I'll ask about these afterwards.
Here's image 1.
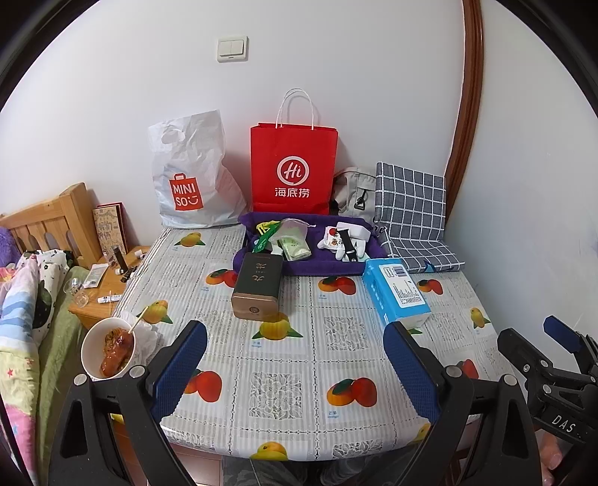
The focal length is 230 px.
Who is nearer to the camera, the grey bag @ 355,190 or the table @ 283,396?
table
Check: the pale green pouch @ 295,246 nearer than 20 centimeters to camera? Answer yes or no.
No.
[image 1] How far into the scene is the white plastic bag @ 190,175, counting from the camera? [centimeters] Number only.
48.1
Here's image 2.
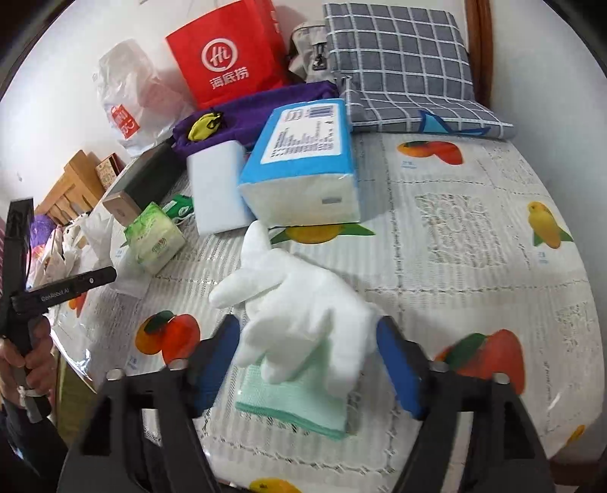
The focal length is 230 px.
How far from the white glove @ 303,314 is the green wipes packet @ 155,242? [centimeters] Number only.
16.4
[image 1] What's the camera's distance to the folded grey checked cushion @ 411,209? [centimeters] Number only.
59.9
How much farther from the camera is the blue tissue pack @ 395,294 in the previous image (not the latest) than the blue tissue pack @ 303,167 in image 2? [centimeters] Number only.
24.5
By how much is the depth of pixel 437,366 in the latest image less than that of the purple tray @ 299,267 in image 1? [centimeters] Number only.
41.9
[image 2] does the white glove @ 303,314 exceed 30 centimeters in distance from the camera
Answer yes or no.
No.
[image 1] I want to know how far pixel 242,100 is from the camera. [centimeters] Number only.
54.2
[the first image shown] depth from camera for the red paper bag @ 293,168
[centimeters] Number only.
58.0
